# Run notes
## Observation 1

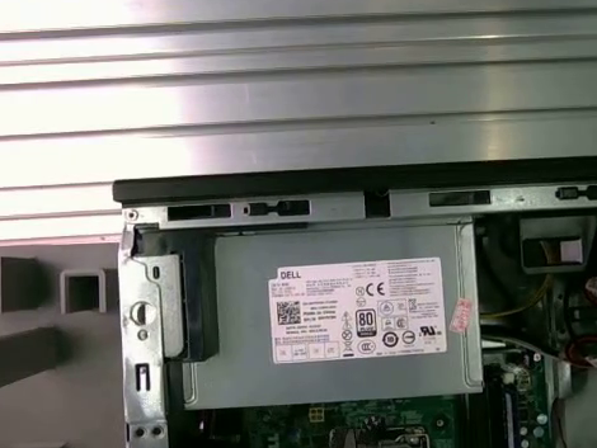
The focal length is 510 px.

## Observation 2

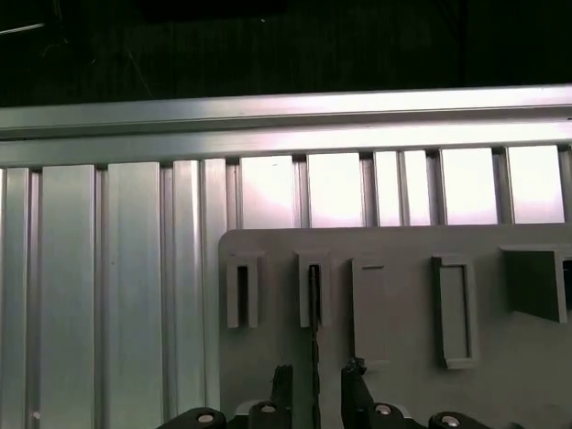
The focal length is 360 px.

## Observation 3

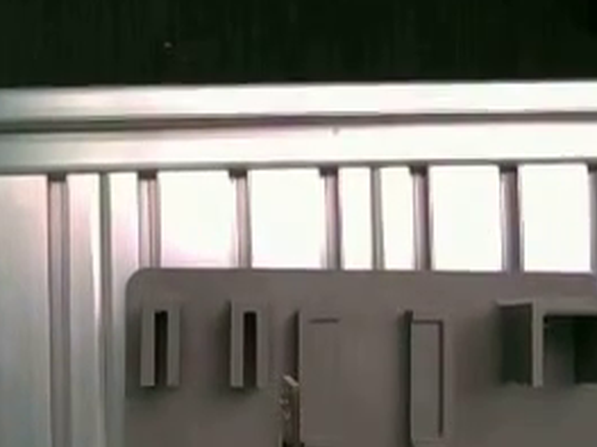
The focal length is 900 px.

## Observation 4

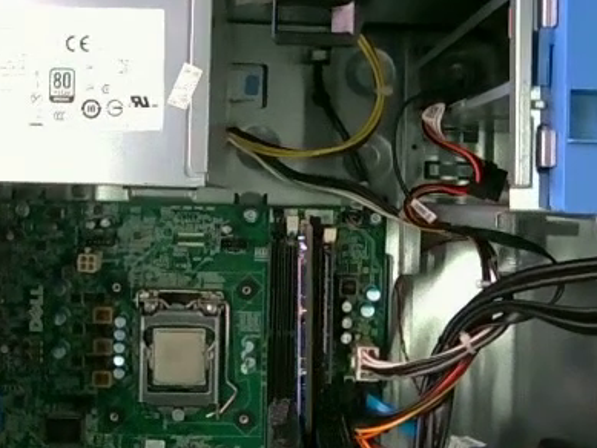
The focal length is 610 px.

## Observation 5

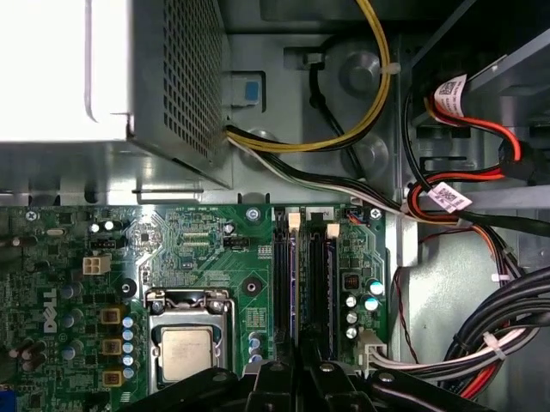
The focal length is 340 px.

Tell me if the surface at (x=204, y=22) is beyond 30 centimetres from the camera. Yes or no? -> no
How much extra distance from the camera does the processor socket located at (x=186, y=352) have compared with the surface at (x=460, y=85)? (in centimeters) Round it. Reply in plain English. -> That's about 5 centimetres.
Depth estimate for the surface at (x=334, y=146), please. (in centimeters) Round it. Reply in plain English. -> The depth is 18 centimetres.
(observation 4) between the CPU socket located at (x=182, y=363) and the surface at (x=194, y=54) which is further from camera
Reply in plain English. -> The farther one is the CPU socket located at (x=182, y=363).
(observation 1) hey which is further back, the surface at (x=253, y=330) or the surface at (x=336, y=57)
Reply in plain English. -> The more distant is the surface at (x=336, y=57).
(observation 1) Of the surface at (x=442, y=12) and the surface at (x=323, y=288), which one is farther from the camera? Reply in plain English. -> It would be the surface at (x=442, y=12).
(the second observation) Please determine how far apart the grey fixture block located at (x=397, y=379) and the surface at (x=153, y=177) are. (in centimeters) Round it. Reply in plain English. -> The distance is about 18 centimetres.
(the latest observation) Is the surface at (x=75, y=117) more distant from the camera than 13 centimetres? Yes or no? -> no
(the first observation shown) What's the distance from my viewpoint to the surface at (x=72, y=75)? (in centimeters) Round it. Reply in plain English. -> I'd say 40 centimetres.
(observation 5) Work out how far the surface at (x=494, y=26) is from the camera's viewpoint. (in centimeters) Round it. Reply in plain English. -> 13 centimetres from the camera.
